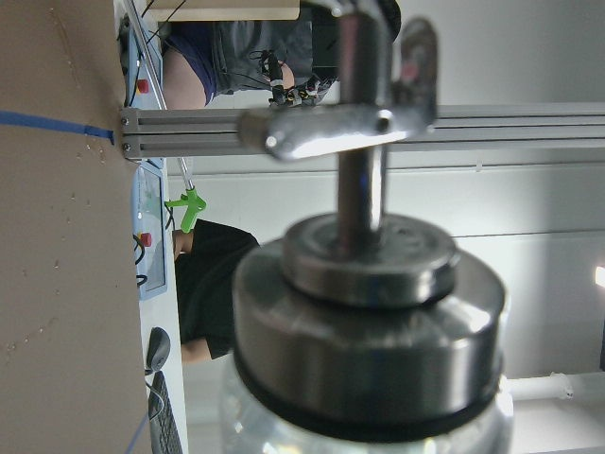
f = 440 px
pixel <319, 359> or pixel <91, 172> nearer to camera Pixel <319, 359>.
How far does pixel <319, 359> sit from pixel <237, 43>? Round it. 150cm.
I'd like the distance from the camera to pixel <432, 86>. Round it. 24cm.
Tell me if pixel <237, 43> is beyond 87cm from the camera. Yes.
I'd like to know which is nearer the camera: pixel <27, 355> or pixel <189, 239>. Pixel <27, 355>.
